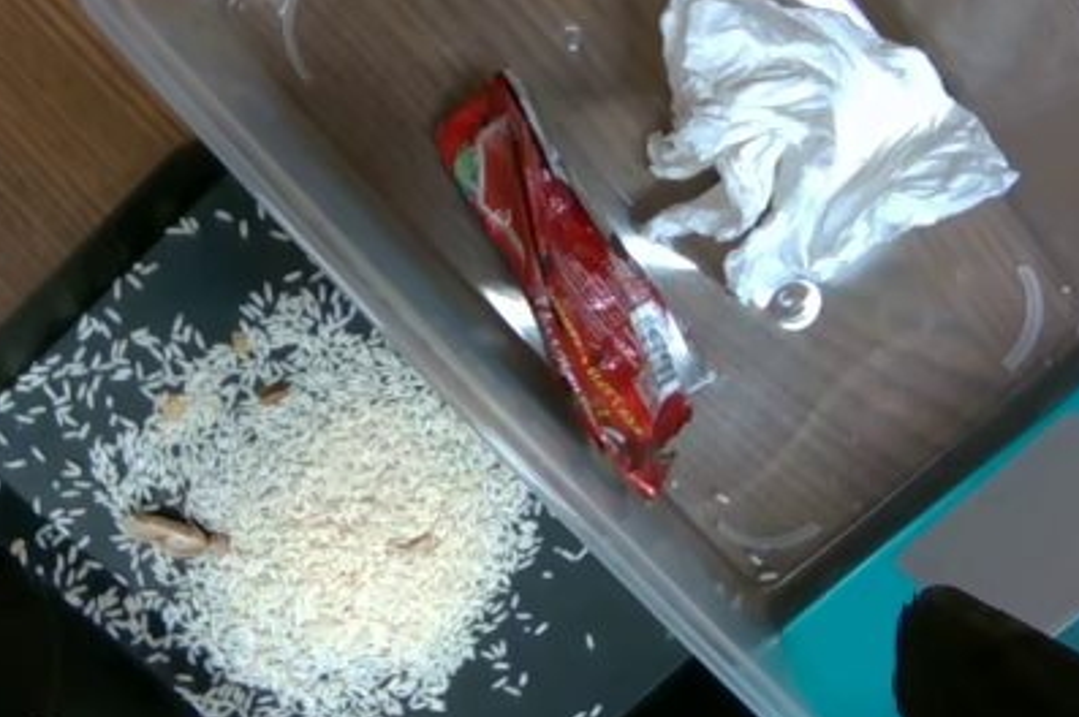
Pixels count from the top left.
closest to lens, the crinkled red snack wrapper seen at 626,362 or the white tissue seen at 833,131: The white tissue.
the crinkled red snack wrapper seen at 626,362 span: 13.3 centimeters.
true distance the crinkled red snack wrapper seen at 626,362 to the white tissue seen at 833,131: 9.5 centimeters.
